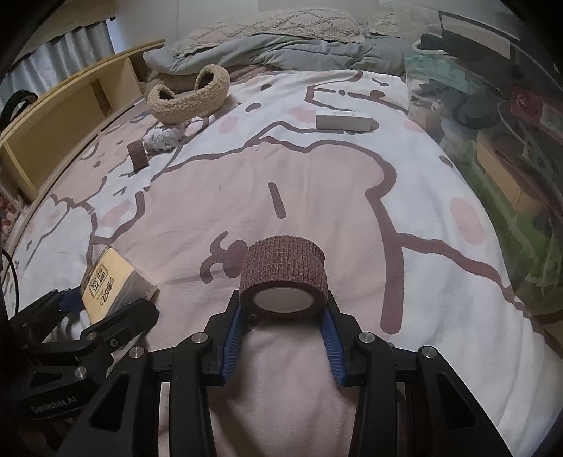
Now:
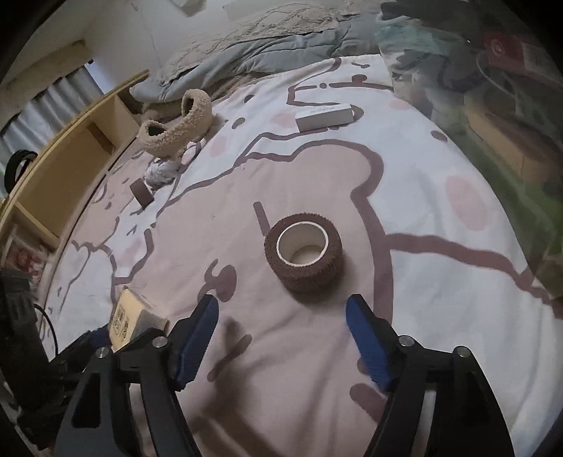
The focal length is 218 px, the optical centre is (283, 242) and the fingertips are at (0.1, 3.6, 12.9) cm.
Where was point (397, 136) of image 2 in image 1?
[409, 153]
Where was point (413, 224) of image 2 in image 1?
[423, 229]
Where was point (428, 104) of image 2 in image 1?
[440, 132]
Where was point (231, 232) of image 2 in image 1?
[241, 207]
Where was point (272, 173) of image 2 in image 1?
[287, 159]
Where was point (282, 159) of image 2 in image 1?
[297, 149]
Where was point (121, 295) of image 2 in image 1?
[104, 255]
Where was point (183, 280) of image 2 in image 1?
[180, 248]
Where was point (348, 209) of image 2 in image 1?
[362, 205]
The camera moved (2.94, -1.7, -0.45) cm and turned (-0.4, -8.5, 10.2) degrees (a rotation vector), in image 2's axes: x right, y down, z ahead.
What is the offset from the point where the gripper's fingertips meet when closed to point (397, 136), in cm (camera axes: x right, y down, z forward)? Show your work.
Same point in image 1: (409, 153)
Lens distortion: too large to triangulate
Depth by eye ≈ 16.6 cm
Right of the camera ≈ 10.7 cm
Down from the camera ≈ -9.9 cm
Offset = (right, down, depth) - fingertips = (10.7, -9.9, 16.6) - (0.1, 3.6, 12.9) = (10.6, -13.5, 3.7) cm
Between the fingers? no
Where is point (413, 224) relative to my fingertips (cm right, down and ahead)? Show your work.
Same point in image 1: (423, 229)
Lens distortion: too large to triangulate
Depth by eye ≈ 11.5 cm
Right of the camera ≈ 8.0 cm
Down from the camera ≈ -1.1 cm
Offset = (right, down, depth) - fingertips = (8.0, -1.1, 11.5) - (0.1, 3.6, 12.9) = (7.9, -4.7, -1.4) cm
Between the fingers? no
